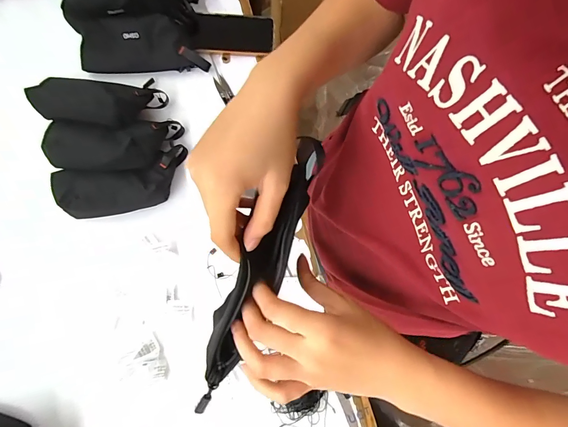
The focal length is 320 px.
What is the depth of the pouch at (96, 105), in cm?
52.3
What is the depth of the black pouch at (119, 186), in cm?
52.0
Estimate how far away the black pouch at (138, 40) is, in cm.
55.3
